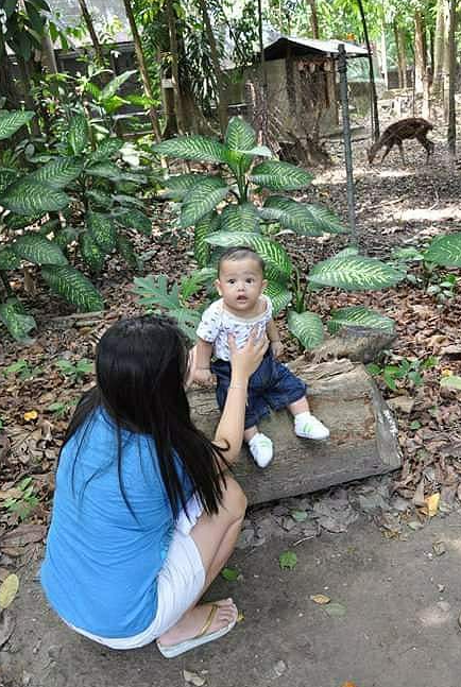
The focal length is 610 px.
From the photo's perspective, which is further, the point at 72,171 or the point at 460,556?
the point at 72,171

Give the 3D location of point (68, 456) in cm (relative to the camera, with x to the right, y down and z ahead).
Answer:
(-45, 31, 170)

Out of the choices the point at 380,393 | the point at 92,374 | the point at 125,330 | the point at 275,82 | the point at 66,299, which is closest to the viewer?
the point at 125,330

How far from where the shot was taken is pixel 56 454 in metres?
2.81

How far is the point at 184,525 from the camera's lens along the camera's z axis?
5.81 ft

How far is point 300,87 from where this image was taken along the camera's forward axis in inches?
501

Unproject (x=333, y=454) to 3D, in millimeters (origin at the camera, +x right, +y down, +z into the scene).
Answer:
(394, 428, 2340)

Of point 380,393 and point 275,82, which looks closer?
point 380,393

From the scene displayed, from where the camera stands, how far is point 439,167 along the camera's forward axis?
27.9ft

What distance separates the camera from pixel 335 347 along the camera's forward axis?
2.99 m

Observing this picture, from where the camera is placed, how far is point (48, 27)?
213 inches

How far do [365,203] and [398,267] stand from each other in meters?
2.75

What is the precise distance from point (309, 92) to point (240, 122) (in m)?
10.4

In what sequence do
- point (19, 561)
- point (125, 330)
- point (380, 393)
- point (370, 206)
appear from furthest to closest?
point (370, 206)
point (380, 393)
point (19, 561)
point (125, 330)

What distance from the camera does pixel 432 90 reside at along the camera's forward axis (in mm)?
15257

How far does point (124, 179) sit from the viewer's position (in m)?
4.60

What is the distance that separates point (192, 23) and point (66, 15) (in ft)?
26.3

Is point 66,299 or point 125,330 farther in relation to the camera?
point 66,299

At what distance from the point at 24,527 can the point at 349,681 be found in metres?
1.37

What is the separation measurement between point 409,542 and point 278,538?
0.48m

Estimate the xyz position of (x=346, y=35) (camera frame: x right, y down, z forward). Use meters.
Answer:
(4.68, -12.40, 24.47)

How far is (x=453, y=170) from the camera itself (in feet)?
26.2

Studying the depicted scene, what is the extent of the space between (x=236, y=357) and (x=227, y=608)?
2.66 feet
